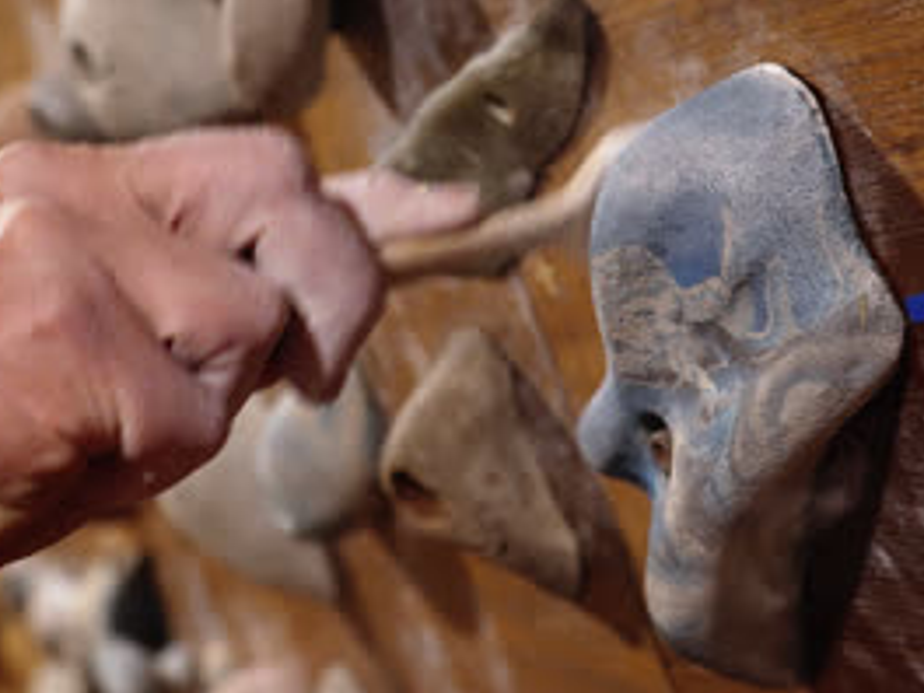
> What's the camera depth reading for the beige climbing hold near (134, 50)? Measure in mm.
The depth of the beige climbing hold near (134, 50) is 900 mm.
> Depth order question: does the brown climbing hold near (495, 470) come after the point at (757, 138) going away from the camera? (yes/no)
yes
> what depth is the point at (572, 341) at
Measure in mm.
The camera is separated from the point at (572, 341) by 787 mm.
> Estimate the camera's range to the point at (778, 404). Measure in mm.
The distance from the camera to the point at (778, 404) is 652 mm.
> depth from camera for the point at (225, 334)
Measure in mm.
The point at (225, 334) appears at a camera distance of 659 mm.
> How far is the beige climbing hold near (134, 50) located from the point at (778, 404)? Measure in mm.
Measured point to point, the beige climbing hold near (134, 50) and the point at (778, 404) are 339 mm apart.
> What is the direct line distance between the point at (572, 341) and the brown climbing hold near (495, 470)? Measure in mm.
The estimated distance from the brown climbing hold near (495, 470) to the point at (572, 341) is 51 mm.
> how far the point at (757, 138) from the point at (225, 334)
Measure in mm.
The distance from the point at (757, 138) to the point at (225, 334) is 148 mm.
